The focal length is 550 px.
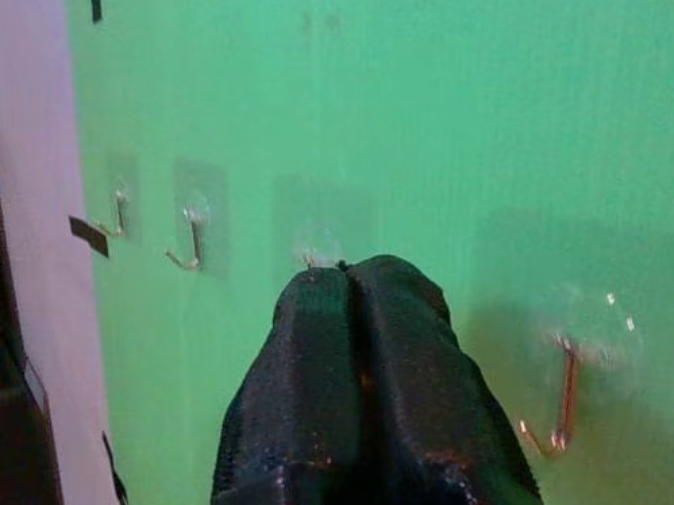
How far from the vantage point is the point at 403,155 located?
0.143 metres

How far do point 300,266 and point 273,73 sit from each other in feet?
0.217

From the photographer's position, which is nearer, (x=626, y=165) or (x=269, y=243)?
(x=626, y=165)

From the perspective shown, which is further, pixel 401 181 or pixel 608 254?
pixel 401 181

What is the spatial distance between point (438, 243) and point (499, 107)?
37 mm

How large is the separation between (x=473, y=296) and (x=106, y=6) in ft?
0.874

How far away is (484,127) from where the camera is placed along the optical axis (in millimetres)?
123

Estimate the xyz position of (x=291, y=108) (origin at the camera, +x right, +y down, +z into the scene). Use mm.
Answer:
(-15, -47, 176)

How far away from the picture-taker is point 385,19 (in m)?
0.139

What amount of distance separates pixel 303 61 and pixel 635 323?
4.55 inches

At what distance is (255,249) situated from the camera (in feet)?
0.691

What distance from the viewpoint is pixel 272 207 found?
196 mm

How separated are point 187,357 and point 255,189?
0.413 ft

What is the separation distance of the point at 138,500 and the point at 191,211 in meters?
0.297

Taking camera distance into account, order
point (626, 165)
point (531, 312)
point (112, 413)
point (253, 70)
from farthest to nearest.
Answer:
point (112, 413) → point (253, 70) → point (531, 312) → point (626, 165)

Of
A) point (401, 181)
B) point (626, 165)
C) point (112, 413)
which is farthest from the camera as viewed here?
point (112, 413)

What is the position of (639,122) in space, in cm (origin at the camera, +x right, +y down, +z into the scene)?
(5.4, -2.3, 10.0)

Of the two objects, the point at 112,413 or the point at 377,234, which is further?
the point at 112,413

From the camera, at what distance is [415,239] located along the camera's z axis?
0.145m

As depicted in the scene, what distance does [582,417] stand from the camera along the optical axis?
120 mm

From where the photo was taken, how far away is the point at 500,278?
128 millimetres

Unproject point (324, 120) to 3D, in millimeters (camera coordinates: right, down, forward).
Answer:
(-4, -40, 165)

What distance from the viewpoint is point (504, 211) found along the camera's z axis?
124 millimetres
